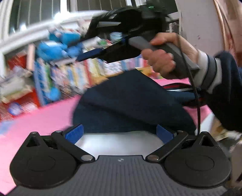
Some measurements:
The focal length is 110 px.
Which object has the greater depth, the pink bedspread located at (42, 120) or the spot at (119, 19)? The pink bedspread located at (42, 120).
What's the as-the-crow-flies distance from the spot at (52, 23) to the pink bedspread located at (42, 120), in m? 0.713 m.
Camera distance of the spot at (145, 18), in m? 0.133 m.
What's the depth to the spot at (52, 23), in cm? 59.1 cm.
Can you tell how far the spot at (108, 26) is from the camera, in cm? 15.2 cm.
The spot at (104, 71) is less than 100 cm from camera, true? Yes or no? Yes.
